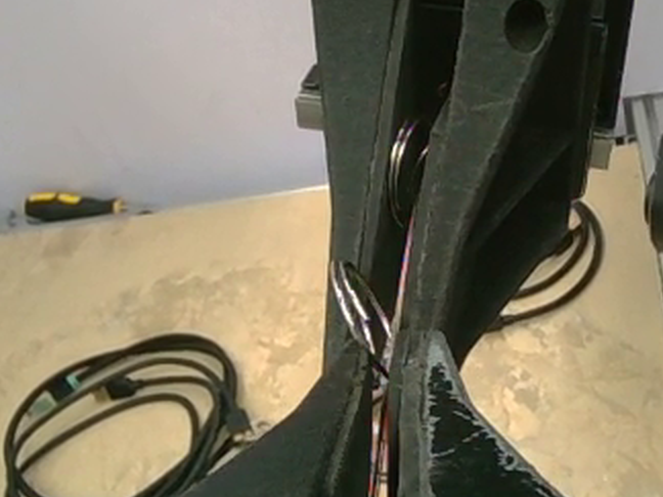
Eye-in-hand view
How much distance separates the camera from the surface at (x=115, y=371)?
Around 714 mm.
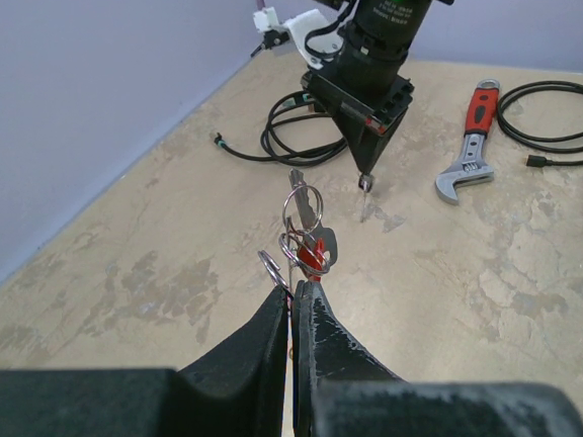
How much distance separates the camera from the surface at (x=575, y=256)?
Around 410 mm.
